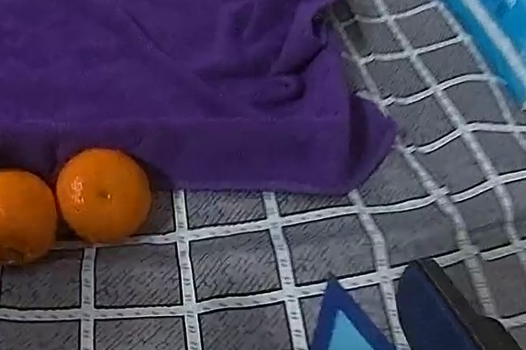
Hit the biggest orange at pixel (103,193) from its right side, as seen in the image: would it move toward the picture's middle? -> no
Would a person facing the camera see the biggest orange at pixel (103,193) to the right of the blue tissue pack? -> yes
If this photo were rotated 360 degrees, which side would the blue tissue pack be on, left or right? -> right
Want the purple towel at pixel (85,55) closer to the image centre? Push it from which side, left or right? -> left
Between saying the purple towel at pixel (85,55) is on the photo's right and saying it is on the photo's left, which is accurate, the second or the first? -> the second
